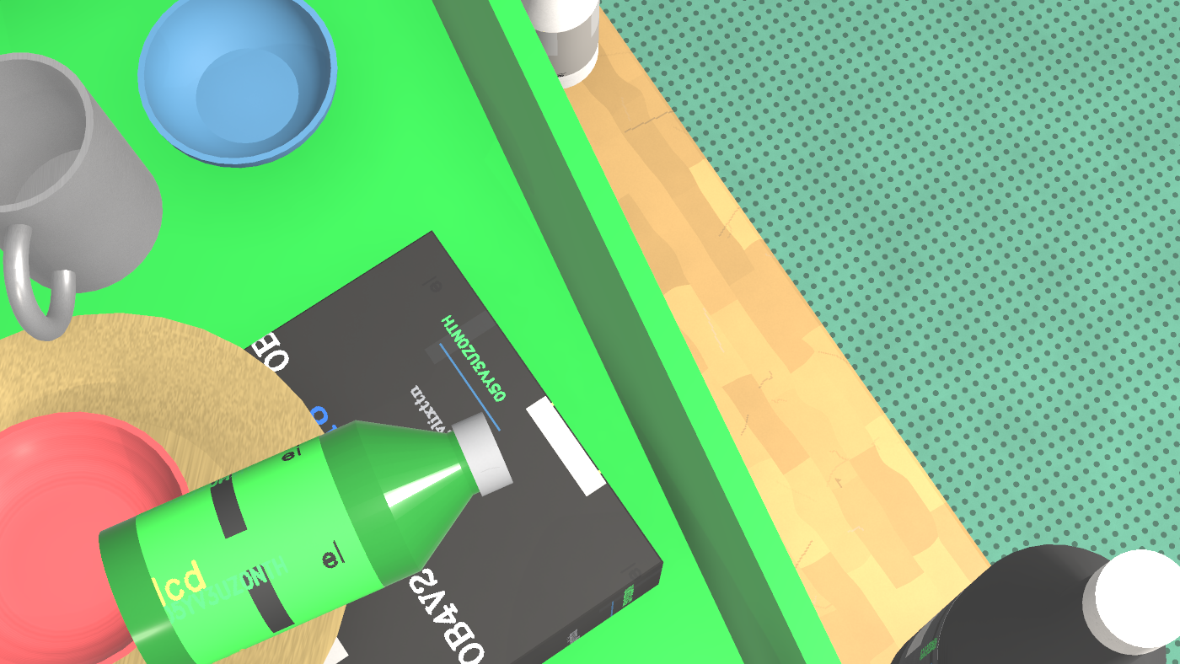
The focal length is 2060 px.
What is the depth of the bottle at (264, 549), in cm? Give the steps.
Physical span ~ 15.1 cm
Edges: (120, 613), (497, 448)
Apparent span = sqrt((497 - 120)**2 + (613 - 448)**2) = 412 px
Depth = focal length * physical span / apparent span = 2060 * 15.1 / 412 = 75.5 cm
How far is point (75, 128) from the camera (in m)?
0.880
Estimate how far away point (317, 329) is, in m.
0.899
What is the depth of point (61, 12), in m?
1.005
